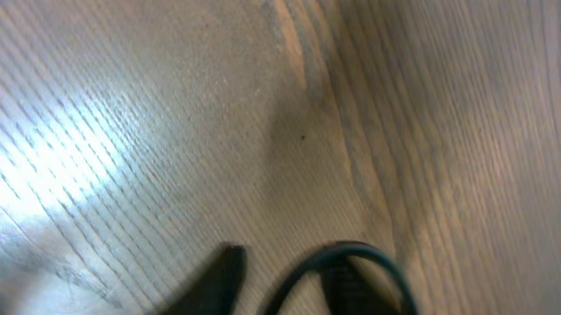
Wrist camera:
How far is pixel (463,253) from where the picture was taken? No need to be exact. Answer: It's 261 mm away.
Depth of pixel (404,87) from the viewer? No need to be exact. Answer: That's 211 mm.
How far away does pixel (258,64) sit from the point where this was shot? No need to be exact. Answer: 181 mm.
